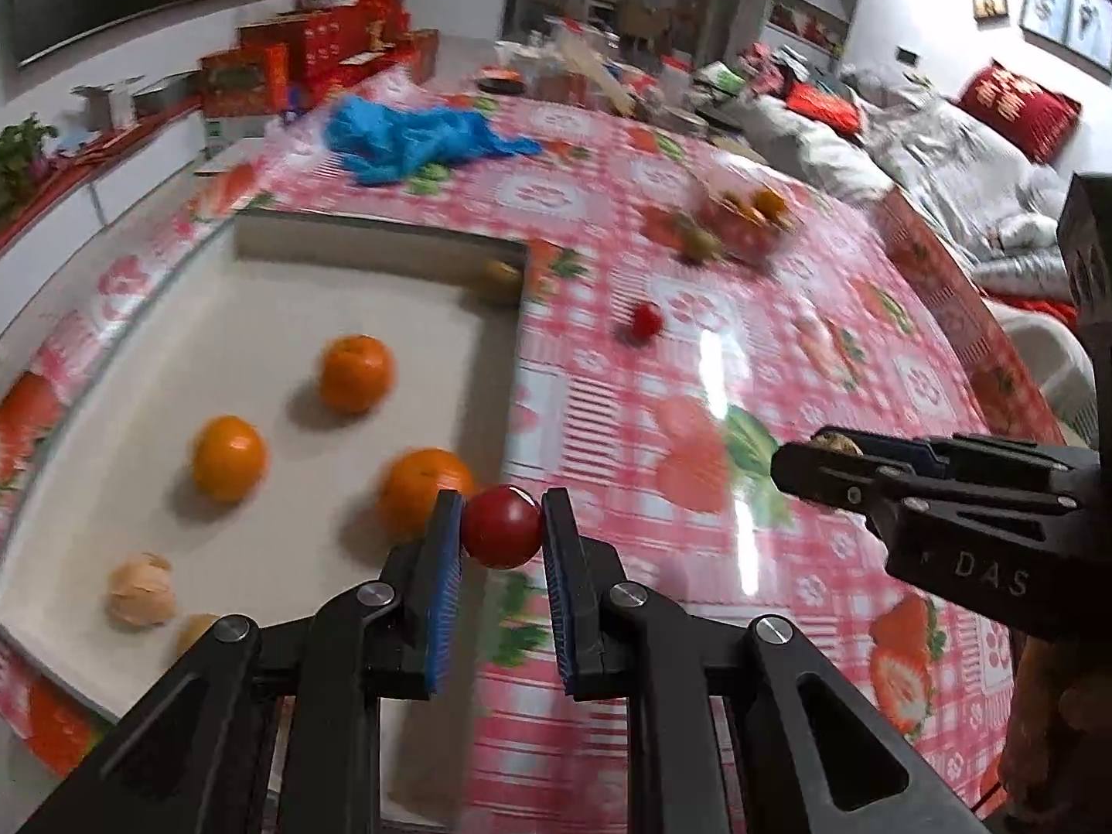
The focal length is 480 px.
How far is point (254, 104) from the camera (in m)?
1.41
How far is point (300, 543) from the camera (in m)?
0.18
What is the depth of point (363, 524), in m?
0.19
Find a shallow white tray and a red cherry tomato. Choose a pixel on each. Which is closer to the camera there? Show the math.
Shallow white tray: at (234, 338), depth ≈ 24.3 cm
Red cherry tomato: at (500, 527), depth ≈ 10.8 cm
Comparison: 10.8 < 24.3
Closer: red cherry tomato
